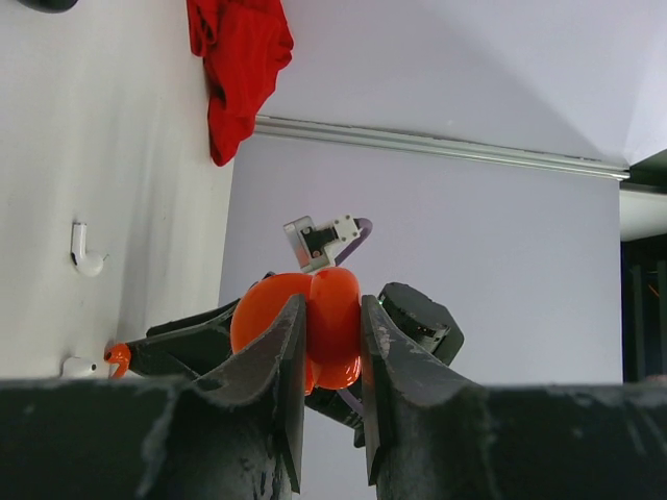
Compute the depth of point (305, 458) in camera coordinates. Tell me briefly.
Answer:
About 796mm from the camera.
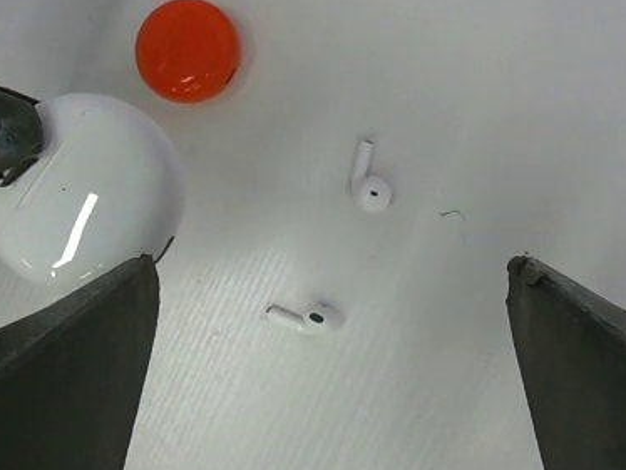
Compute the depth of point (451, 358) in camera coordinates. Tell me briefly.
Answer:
About 286mm from the camera.
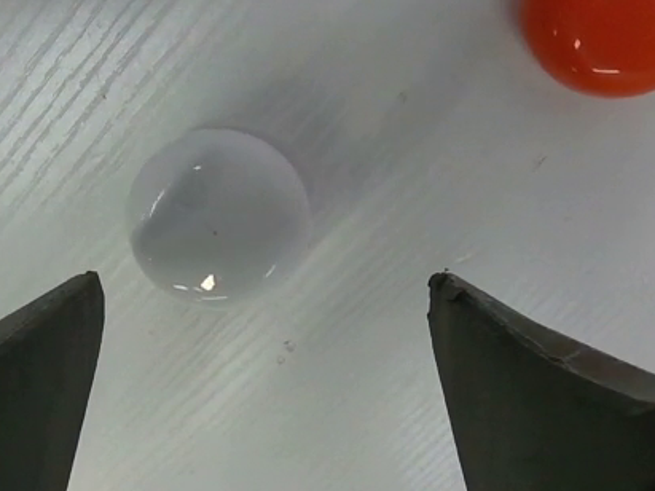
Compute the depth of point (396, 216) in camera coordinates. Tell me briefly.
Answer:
About 181mm from the camera.
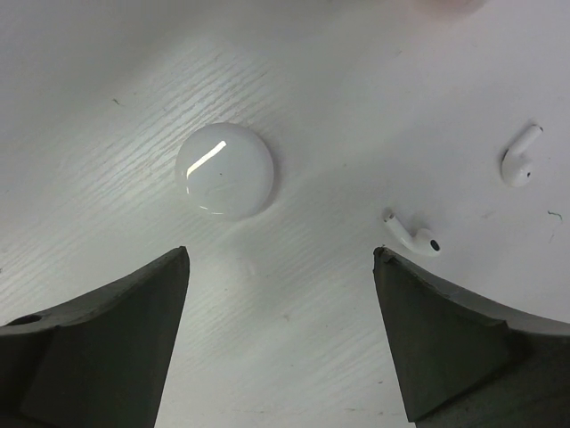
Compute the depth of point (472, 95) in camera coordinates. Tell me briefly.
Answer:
About 179mm from the camera.
